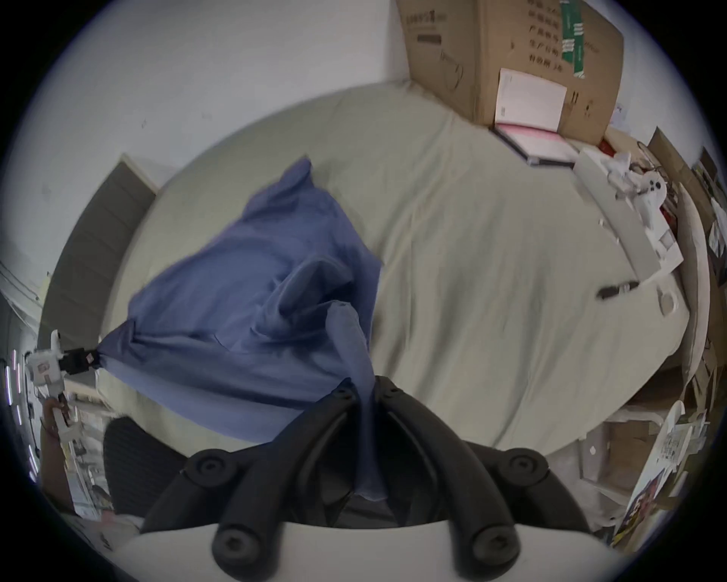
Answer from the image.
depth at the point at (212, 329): 25.3 centimetres.
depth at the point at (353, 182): 32.9 centimetres.
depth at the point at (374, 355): 21.3 centimetres.
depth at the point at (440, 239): 25.3 centimetres.
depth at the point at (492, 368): 18.1 centimetres.
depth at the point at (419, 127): 38.3 centimetres.
